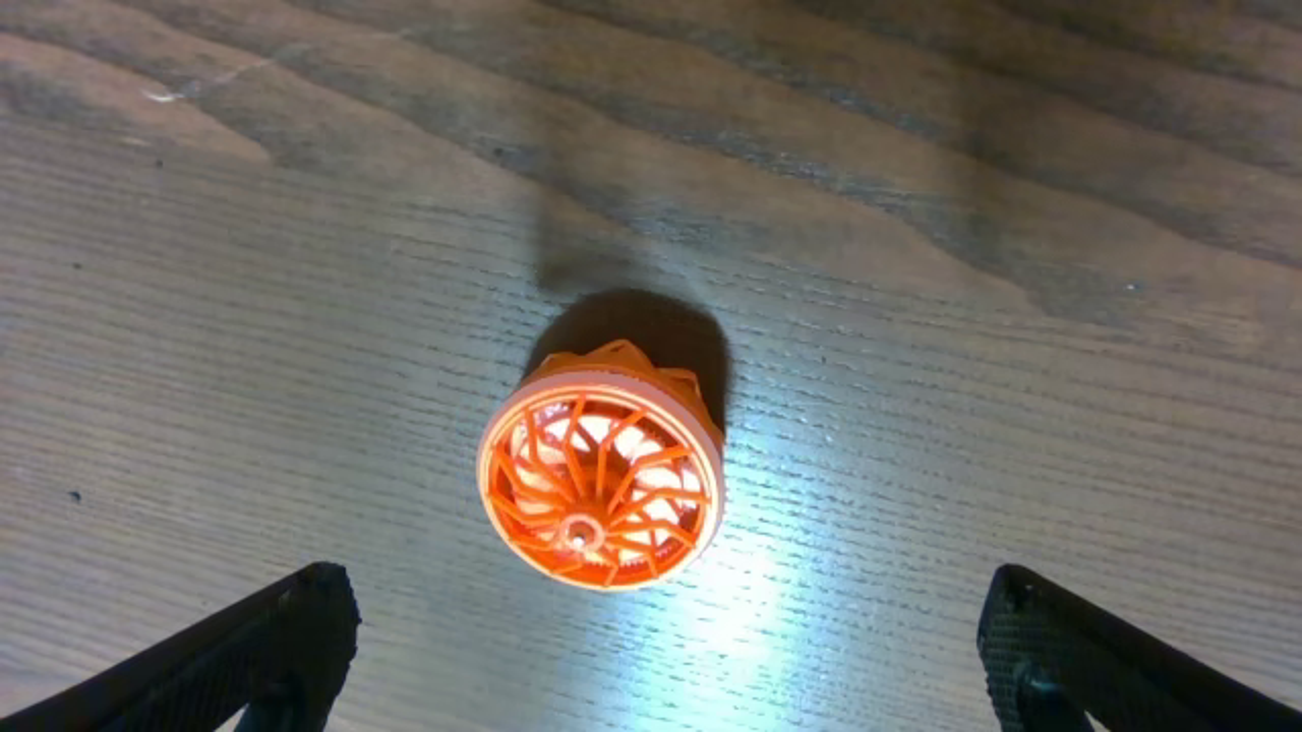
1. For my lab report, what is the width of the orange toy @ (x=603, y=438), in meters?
0.049 meters
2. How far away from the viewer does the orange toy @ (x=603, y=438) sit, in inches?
5.1 inches
